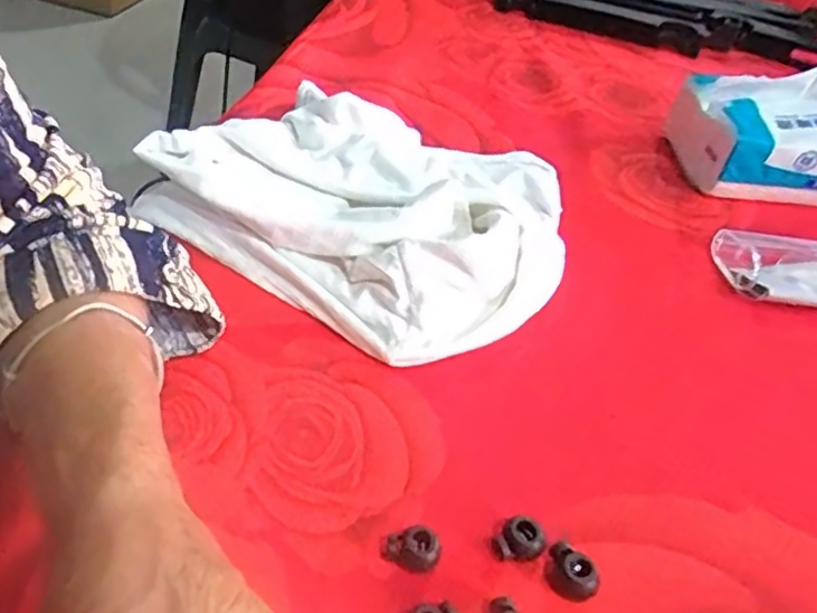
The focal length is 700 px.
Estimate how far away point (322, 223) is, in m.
0.389
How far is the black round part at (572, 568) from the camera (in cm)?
25.6
